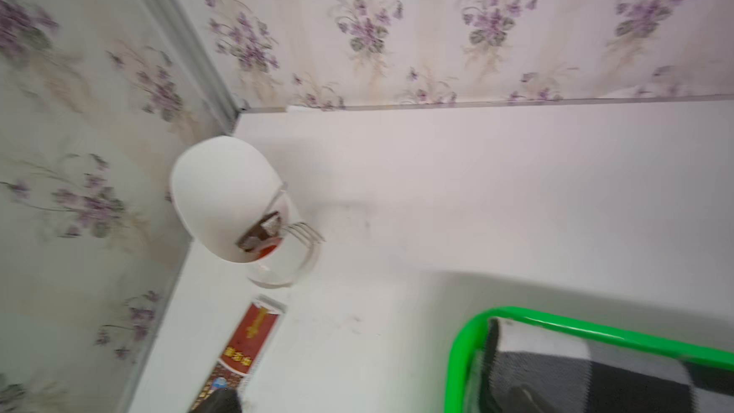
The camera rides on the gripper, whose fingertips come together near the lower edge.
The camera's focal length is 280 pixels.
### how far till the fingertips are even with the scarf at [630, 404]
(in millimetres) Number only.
82

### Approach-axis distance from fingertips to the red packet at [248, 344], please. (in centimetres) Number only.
22.1

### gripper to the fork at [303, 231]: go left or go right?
left

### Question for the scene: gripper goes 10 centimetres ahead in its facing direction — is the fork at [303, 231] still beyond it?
Yes

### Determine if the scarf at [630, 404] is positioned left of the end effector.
No

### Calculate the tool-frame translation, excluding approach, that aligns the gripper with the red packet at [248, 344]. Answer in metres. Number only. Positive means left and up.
[0.174, -0.205]

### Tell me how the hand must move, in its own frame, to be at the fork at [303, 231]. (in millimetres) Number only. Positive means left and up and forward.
[97, -72, 275]

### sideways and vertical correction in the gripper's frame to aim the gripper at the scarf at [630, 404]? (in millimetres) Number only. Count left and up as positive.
[-203, -124]

